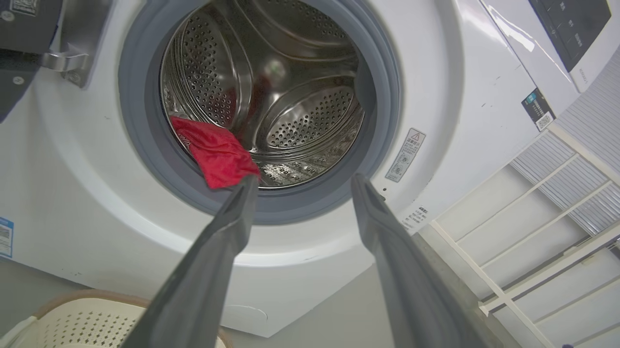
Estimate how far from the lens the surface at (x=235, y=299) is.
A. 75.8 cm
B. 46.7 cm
B. 46.7 cm

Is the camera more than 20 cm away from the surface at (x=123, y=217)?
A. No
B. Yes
B. Yes

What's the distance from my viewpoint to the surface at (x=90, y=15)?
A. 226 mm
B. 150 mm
A. 226 mm

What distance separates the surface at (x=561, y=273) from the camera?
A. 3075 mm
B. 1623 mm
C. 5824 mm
B. 1623 mm

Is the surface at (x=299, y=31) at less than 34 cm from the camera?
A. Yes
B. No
B. No

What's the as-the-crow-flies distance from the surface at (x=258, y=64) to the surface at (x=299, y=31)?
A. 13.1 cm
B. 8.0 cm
A. 13.1 cm

